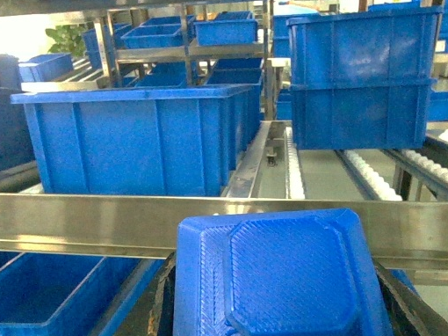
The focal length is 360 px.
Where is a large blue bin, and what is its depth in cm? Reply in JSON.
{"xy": [393, 48], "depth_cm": 83.3}
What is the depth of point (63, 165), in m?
0.577
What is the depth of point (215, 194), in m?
0.555
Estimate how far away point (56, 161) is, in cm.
57.7
